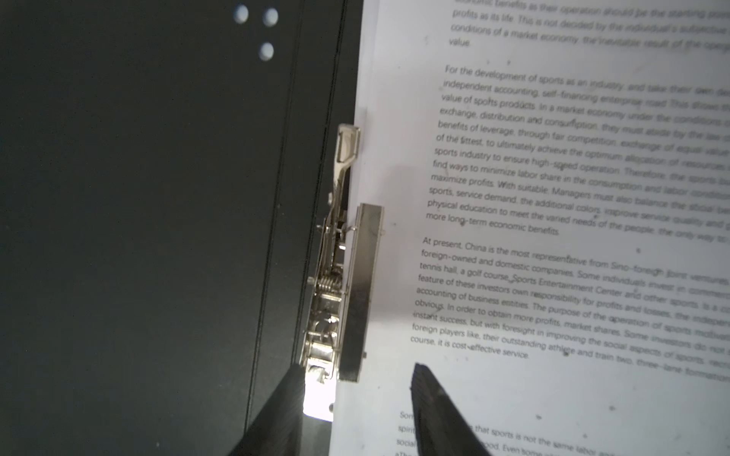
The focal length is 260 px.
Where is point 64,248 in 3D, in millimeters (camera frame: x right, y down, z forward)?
(-162, 9, 143)

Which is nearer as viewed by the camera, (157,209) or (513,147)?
(513,147)

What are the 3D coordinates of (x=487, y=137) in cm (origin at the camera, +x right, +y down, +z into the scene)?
(6.0, -3.9, 11.6)

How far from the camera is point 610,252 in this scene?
11.4 cm

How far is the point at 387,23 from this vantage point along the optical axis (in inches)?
4.62

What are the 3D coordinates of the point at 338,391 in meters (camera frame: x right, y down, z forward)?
(-0.009, 0.076, 0.130)

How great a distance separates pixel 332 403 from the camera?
0.428 feet

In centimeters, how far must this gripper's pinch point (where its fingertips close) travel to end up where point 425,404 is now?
2.7

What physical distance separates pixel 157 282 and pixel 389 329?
124 mm

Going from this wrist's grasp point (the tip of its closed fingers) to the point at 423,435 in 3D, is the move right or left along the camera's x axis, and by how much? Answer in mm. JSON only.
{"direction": "right", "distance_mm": 23}

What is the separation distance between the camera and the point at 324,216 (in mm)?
126

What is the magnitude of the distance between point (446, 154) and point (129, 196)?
6.43 inches

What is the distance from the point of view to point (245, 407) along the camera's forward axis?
13.7cm

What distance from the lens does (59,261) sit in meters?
0.143

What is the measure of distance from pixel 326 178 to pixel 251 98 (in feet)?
0.171

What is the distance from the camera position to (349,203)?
12.3cm

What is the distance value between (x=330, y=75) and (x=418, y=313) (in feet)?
0.373

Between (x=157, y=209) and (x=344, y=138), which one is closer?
(x=344, y=138)

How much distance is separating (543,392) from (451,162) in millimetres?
109

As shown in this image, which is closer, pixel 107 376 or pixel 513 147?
pixel 513 147

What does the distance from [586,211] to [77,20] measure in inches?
10.42

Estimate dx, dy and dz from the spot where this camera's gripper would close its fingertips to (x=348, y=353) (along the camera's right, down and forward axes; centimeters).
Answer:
(-0.2, -0.2, 1.4)

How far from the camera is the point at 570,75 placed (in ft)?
0.365

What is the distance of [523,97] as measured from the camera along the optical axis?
0.114 metres

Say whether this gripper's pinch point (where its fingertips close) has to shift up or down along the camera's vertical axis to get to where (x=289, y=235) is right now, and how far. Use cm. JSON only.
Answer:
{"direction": "up", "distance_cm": 4.8}
